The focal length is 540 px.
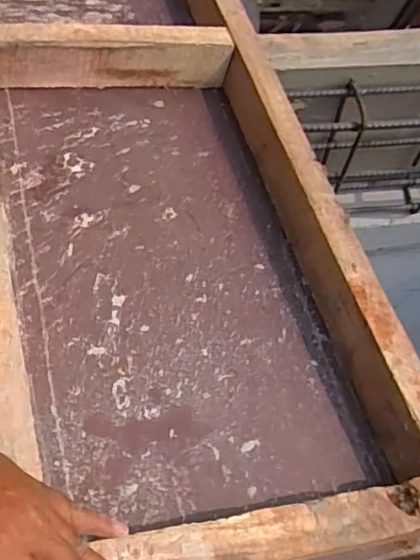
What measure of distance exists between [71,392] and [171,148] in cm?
32.7

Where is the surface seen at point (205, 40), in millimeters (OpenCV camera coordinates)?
(-11, -285, 676)

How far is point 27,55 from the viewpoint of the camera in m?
0.607

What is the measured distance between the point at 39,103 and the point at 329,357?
0.429m

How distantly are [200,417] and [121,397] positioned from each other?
0.231ft

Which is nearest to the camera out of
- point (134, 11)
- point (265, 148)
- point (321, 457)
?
point (321, 457)

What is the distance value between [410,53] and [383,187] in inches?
10.72

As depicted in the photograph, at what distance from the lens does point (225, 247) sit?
57.9cm

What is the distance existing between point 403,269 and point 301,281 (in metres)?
0.765

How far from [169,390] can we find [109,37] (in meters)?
0.416

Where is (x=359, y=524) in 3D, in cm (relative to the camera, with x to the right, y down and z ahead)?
(10.7, 17.9, 39.7)

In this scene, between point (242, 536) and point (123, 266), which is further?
point (123, 266)

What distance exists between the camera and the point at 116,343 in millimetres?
478

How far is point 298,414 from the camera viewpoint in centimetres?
49.2

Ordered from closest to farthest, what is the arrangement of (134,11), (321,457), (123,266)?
1. (321,457)
2. (123,266)
3. (134,11)

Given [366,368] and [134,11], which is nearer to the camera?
[366,368]

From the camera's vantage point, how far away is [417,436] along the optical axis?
47.1cm

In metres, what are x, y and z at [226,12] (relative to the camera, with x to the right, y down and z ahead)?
(0.015, -0.341, 0.730)

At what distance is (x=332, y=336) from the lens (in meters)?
0.544

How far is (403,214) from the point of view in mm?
1068

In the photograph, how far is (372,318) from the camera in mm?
508

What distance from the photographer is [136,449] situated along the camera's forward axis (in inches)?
16.85

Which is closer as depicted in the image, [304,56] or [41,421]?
[41,421]
